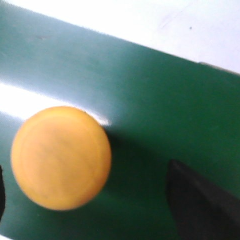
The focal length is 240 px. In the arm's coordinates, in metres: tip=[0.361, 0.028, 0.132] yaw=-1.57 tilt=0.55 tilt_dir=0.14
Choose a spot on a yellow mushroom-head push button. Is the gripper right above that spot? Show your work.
Yellow mushroom-head push button: pixel (60, 157)
Spot straight below the gripper: (88, 181)
Gap right in the picture: about -0.010 m
Gap up in the picture: about 0.012 m
Picture right, in the arm's axes = (cos(yaw), sin(yaw)) = (cos(-1.57), sin(-1.57)) = (0.001, -1.000)
Picture up, in the arm's axes = (-sin(yaw), cos(yaw)) = (1.000, 0.001)
Move = gap right * picture right + gap up * picture up = -0.010 * (0.001, -1.000) + 0.012 * (1.000, 0.001) = (0.012, 0.010) m
Target = tip + move = (0.361, 0.028) + (0.012, 0.010) = (0.373, 0.038) m
Length of the move = sqrt(0.012^2 + 0.010^2) = 0.016 m
Lined up (within 0.02 m)? 0.016 < 0.02, so yes
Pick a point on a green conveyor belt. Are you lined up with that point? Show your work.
Green conveyor belt: pixel (160, 115)
Spot straight below the gripper: (88, 181)
Gap right in the picture: about 0.046 m
Gap up in the picture: about 0.038 m
Picture right, in the arm's axes = (cos(yaw), sin(yaw)) = (cos(-1.57), sin(-1.57)) = (0.001, -1.000)
Picture up, in the arm's axes = (-sin(yaw), cos(yaw)) = (1.000, 0.001)
Move = gap right * picture right + gap up * picture up = 0.046 * (0.001, -1.000) + 0.038 * (1.000, 0.001) = (0.038, -0.046) m
Target = tip + move = (0.361, 0.028) + (0.038, -0.046) = (0.399, -0.018) m
Length of the move = sqrt(0.038^2 + (-0.046)^2) = 0.060 m
Lined up (within 0.02 m)? 0.060 >= 0.02, so no
